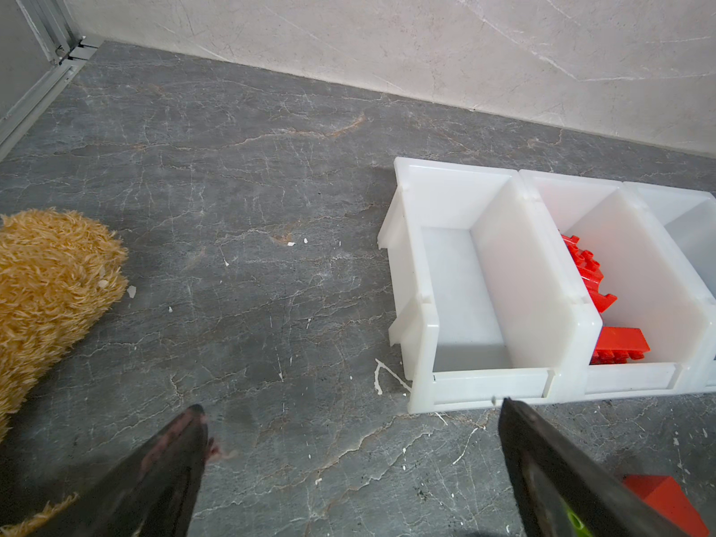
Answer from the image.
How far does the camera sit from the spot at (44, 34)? About 14.3 inches.
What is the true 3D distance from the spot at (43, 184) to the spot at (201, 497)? About 11.3 inches.
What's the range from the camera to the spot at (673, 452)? About 10.4 inches.
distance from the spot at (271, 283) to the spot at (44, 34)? About 17.2 inches.
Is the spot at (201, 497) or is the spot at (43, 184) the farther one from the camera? The spot at (43, 184).
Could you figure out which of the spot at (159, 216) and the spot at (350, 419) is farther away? The spot at (159, 216).
